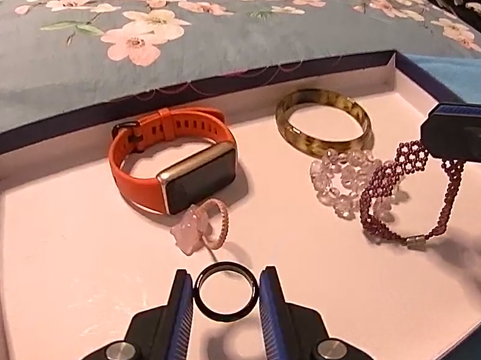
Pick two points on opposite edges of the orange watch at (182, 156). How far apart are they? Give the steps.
Real size ~ 6.1 cm
Edges: (114, 179), (235, 139)
Size in the image = sqrt((235 - 114)**2 + (179 - 139)**2) = 127 px
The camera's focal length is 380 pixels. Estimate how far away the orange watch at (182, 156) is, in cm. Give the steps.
Distance from the camera = focal length * real size / size in the image = 380 * 6.1 / 127 = 18.3 cm
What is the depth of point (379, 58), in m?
0.26
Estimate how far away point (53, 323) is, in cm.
14.0
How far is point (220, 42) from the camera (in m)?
0.44
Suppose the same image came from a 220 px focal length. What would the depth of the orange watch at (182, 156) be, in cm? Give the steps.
Distance from the camera = focal length * real size / size in the image = 220 * 6.1 / 127 = 10.6 cm
